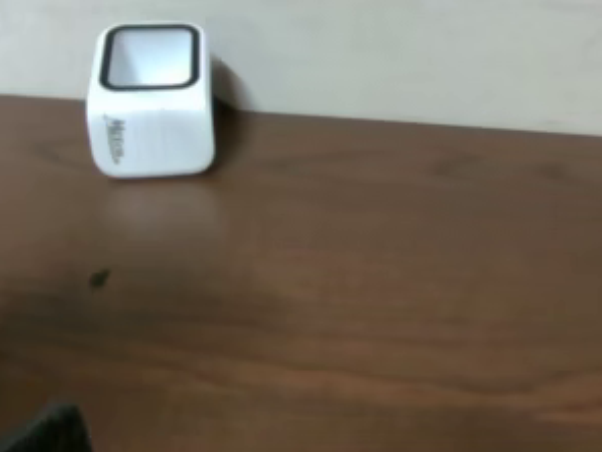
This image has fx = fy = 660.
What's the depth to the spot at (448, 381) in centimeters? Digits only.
32.5
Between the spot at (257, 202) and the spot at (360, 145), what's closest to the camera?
spot at (257, 202)
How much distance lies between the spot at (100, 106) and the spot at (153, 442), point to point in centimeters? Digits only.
27.3
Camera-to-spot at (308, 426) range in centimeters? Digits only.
30.9
